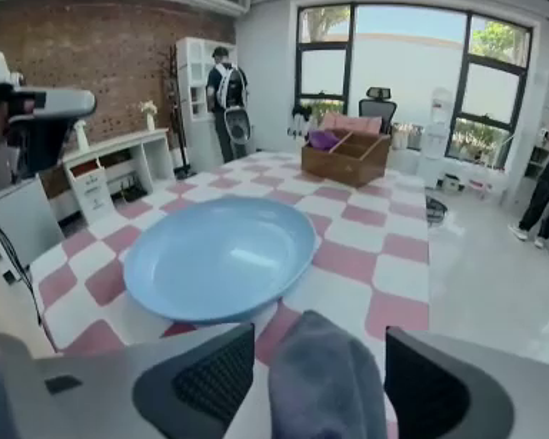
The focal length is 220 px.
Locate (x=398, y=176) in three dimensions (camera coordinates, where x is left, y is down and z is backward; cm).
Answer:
(-36.3, -13.2, -56.6)

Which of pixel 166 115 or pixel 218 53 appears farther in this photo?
pixel 166 115

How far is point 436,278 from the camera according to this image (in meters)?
1.185

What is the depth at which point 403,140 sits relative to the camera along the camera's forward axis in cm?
270.7

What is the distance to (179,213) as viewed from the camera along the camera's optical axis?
369 mm

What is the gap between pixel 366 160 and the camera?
1.542 feet

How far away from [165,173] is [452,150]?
4100mm

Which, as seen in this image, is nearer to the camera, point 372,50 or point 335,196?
point 335,196

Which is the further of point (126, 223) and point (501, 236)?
point (501, 236)

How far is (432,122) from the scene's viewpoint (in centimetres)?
212.5

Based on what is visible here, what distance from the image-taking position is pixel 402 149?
272.6 centimetres

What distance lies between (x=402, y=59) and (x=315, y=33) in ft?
4.814

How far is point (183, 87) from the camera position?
2781mm

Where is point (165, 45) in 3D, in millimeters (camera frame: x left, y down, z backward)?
(1626, -2372, -2469)

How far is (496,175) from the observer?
187.5 cm

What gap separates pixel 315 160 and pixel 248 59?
155.59 inches

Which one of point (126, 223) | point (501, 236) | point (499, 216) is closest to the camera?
point (126, 223)

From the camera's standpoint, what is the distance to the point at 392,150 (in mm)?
2743

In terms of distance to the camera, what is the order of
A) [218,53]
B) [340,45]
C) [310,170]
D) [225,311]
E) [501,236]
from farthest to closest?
[340,45] → [218,53] → [501,236] → [310,170] → [225,311]

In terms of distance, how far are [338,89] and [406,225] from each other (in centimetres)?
354.8

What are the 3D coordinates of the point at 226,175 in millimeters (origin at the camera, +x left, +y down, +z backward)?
(137, -125, -617)

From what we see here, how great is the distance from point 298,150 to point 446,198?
99.12 inches

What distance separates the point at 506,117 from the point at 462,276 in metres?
2.743
